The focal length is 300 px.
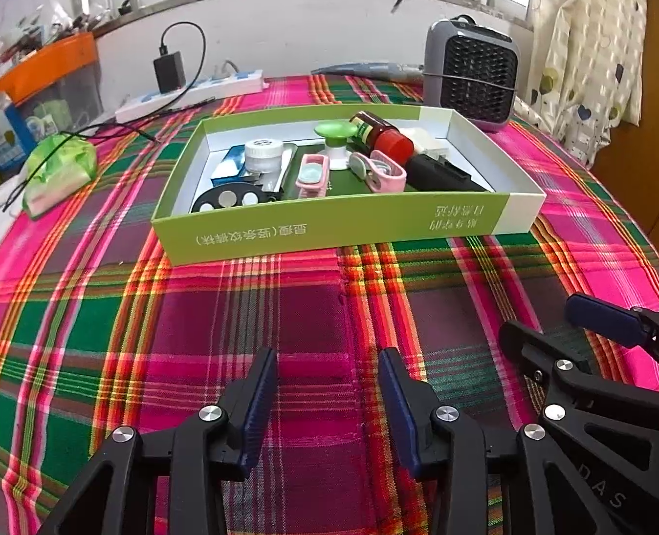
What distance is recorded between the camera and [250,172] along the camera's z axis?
0.644ft

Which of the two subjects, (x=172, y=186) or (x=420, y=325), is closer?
(x=420, y=325)

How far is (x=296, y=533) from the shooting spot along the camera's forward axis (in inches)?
3.03

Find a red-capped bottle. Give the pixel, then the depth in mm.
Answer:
(383, 137), 212 mm

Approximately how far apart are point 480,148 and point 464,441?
24.0 centimetres

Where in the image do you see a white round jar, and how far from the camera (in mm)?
[263, 153], 185 mm

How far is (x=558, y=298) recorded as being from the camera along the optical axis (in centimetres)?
14.7

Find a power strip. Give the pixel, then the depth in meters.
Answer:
[189, 94], 0.371 meters

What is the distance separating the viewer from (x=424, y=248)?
17.1cm

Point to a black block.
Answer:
(444, 177)

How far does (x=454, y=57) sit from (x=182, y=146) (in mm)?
304

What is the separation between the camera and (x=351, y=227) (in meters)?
0.16

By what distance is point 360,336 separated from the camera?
134 mm

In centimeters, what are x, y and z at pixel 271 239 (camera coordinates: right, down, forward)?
(-3.0, -1.5, 15.6)

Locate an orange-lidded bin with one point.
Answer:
[42,70]

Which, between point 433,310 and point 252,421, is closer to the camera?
point 252,421

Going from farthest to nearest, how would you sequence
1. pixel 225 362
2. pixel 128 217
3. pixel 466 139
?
pixel 466 139 → pixel 128 217 → pixel 225 362

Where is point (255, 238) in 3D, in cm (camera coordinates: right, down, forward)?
(-3.9, -1.5, 15.4)

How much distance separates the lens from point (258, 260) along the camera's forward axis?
16.4cm

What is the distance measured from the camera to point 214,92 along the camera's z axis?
0.38m

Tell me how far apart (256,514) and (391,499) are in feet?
0.17

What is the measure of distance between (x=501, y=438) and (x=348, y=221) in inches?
4.78

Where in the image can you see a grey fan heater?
[471,76]
